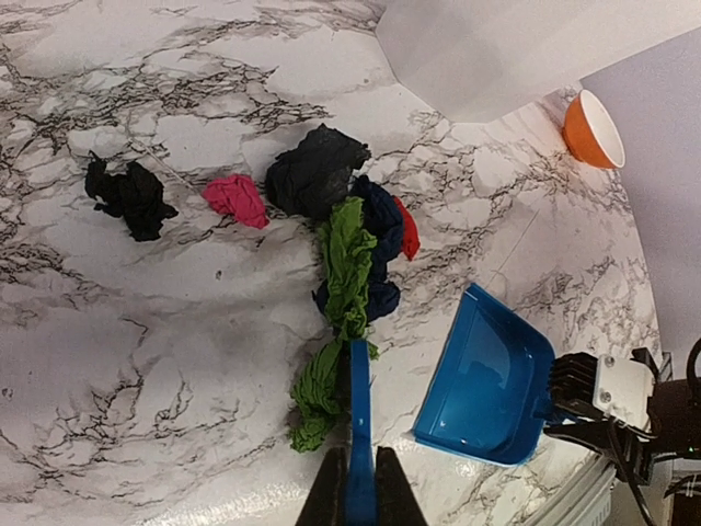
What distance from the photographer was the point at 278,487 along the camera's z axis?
0.617ft

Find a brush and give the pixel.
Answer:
(358,416)

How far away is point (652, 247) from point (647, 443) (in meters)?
0.53

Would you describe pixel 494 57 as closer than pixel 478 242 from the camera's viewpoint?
Yes

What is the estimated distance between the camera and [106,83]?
0.18m

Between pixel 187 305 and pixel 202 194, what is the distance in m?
0.07

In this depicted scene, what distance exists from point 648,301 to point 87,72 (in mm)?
768

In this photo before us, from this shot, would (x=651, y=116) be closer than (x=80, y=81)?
No

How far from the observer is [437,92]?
293mm

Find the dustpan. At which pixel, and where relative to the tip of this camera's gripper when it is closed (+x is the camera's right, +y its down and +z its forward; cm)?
(487, 378), offset (10.3, 3.4, 18.2)

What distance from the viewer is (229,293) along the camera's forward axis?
201mm

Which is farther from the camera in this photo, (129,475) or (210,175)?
(210,175)

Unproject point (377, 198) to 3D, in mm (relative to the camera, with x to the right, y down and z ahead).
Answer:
(13, -46, 235)

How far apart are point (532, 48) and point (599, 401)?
240mm

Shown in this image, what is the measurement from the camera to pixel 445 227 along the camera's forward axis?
28.7 centimetres

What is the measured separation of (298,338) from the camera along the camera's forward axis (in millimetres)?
214

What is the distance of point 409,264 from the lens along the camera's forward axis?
0.26m

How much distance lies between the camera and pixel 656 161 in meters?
0.51

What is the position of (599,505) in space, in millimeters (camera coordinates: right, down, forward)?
(312, 303, 338)
